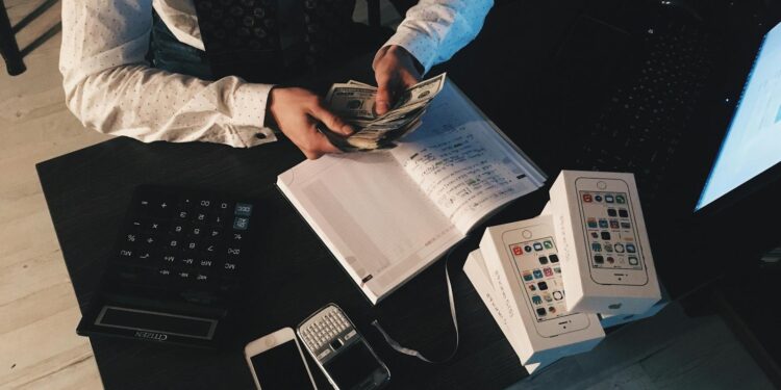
Is the white iphone box near (535, 291)'s width bigger than 10 centimeters?
No
Width across the black calculator near (173, 268), please. Tell me briefly.
14.4 centimeters wide.
Edge to edge, how wide is the notebook page near (369, 216)? Tell me briefly.
Maybe 12.0 centimeters.
Estimate depth: the open notebook near (410, 193). Tell me briefly.
94.2 centimeters or so.
What would a ruler say the notebook page near (369, 216) is, lengthwise? Tell me briefly.
around 18.3 centimeters
